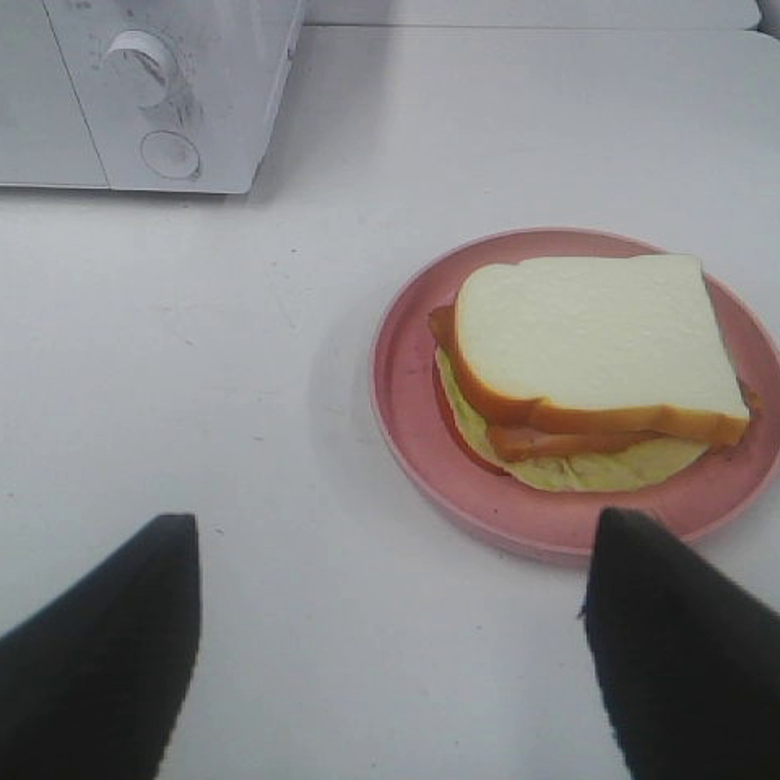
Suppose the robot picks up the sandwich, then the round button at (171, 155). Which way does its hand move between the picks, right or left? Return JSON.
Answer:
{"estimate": "left"}
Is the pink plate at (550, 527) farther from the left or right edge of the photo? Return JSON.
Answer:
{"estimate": "left"}
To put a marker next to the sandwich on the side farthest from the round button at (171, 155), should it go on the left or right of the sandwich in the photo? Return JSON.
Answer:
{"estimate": "right"}
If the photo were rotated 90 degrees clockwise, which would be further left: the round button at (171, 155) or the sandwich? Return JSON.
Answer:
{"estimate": "the sandwich"}
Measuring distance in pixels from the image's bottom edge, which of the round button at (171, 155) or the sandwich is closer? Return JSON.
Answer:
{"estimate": "the sandwich"}
